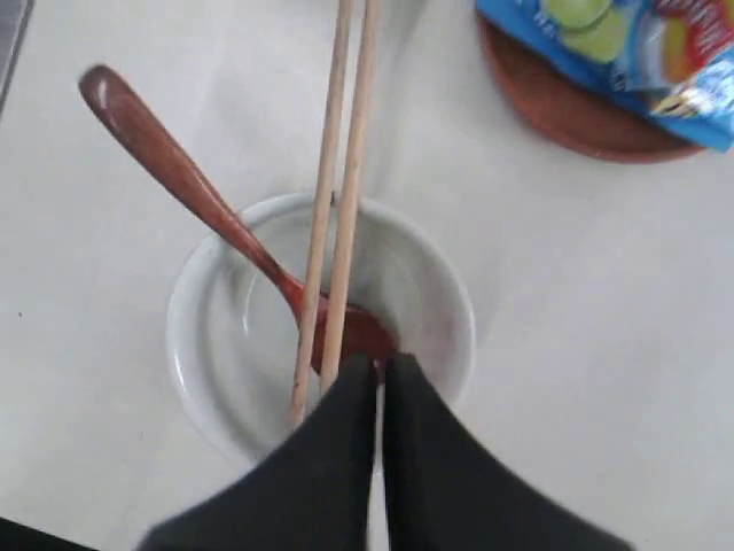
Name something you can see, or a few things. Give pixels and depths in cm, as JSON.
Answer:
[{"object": "bowl", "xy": [217, 344], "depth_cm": 26.4}]

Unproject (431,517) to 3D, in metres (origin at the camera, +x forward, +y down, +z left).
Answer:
(0.061, 0.028, -0.007)

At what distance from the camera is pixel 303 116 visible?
0.263m

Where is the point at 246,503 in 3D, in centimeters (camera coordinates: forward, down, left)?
(6.2, 2.7, 1.3)

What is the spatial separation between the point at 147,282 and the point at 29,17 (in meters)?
0.130

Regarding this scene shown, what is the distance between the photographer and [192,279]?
0.755 feet

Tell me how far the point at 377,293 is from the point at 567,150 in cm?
11.1

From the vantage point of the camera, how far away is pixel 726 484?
305mm

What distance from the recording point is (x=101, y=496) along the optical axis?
1.024 ft

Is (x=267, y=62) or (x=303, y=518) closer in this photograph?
(x=303, y=518)

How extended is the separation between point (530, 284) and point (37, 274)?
0.804 feet

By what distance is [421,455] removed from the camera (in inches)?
3.04

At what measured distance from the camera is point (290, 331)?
27.9 centimetres

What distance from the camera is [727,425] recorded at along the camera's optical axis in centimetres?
29.8

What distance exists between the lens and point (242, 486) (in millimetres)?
67

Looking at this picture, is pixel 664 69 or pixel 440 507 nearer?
pixel 440 507

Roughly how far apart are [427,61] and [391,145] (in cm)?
4.0

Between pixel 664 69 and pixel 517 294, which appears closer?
pixel 664 69
